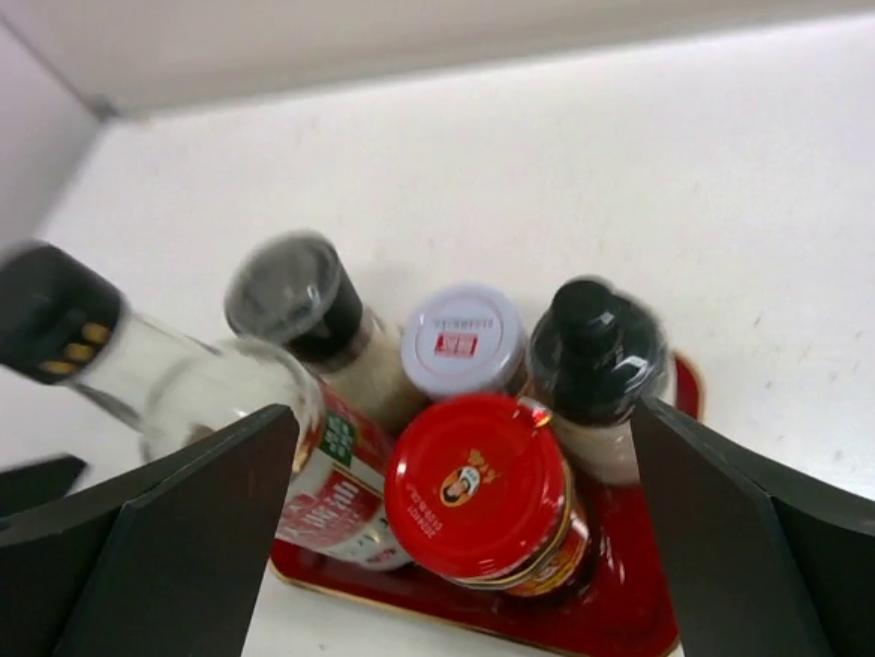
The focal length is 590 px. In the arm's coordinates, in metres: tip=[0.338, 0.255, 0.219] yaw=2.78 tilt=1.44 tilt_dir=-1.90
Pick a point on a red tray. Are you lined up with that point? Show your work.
Red tray: at (618, 624)
Where the gripper would land, going straight down: (519, 487)
Gap right in the picture ≈ 0.014 m
Gap up in the picture ≈ -0.029 m
Picture right, in the arm's axes = (cos(yaw), sin(yaw)) = (cos(2.78), sin(2.78)) = (-0.935, 0.354)
Picture up, in the arm's axes = (-sin(yaw), cos(yaw)) = (-0.354, -0.935)
Move = gap right × picture right + gap up × picture up = 0.014 × (-0.935, 0.354) + (-0.029) × (-0.354, -0.935) = (-0.003, 0.032) m
Target = tip + move = (0.338, 0.255) + (-0.003, 0.032) = (0.335, 0.287) m
Distance to move = √((-0.003)² + 0.032²) = 0.032 m
Lined up (within 0.02 m)? 0.032 ≥ 0.02, so no
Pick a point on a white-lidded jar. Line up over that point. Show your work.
White-lidded jar: at (465, 339)
Where the gripper would land, going straight down: (519, 487)
Gap right in the picture ≈ -0.031 m
Gap up in the picture ≈ 0.085 m
Picture right, in the arm's axes = (cos(yaw), sin(yaw)) = (cos(2.78), sin(2.78)) = (-0.935, 0.354)
Picture up, in the arm's axes = (-sin(yaw), cos(yaw)) = (-0.354, -0.935)
Move = gap right × picture right + gap up × picture up = -0.031 × (-0.935, 0.354) + 0.085 × (-0.354, -0.935) = (-0.001, -0.090) m
Target = tip + move = (0.338, 0.255) + (-0.001, -0.090) = (0.337, 0.165) m
Distance to move = √((-0.001)² + (-0.090)²) = 0.090 m
Lined up already (within 0.02 m)? 0.090 ≥ 0.02, so no
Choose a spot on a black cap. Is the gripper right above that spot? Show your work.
Black cap: at (62, 311)
Where the gripper would land, going straight down: (519, 487)
Gap right in the picture ≈ -0.083 m
Gap up in the picture ≈ 0.017 m
Picture right, in the arm's axes = (cos(yaw), sin(yaw)) = (cos(2.78), sin(2.78)) = (-0.935, 0.354)
Picture up, in the arm's axes = (-sin(yaw), cos(yaw)) = (-0.354, -0.935)
Move = gap right × picture right + gap up × picture up = -0.083 × (-0.935, 0.354) + 0.017 × (-0.354, -0.935) = (0.072, -0.045) m
Target = tip + move = (0.338, 0.255) + (0.072, -0.045) = (0.410, 0.210) m
Distance to move = √(0.072² + (-0.045)²) = 0.085 m
Lined up (within 0.02 m)? 0.085 ≥ 0.02, so no
